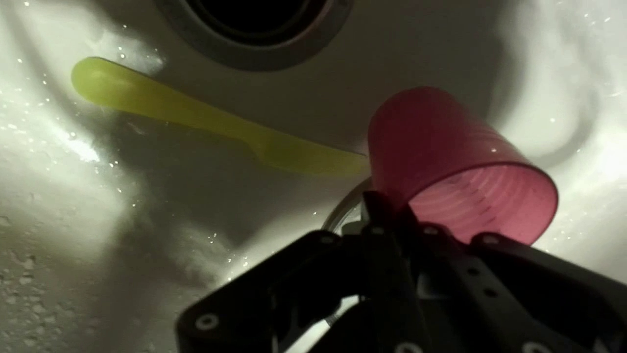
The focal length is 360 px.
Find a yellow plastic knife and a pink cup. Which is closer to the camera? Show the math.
Yellow plastic knife: at (196, 113), depth ~ 20.5 cm
Pink cup: at (426, 132), depth ~ 15.0 cm
Compare the depths: 15.0 < 20.5
Closer to the camera: pink cup
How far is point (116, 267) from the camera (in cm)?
20.4
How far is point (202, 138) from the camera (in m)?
0.211
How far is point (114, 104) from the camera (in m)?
0.191
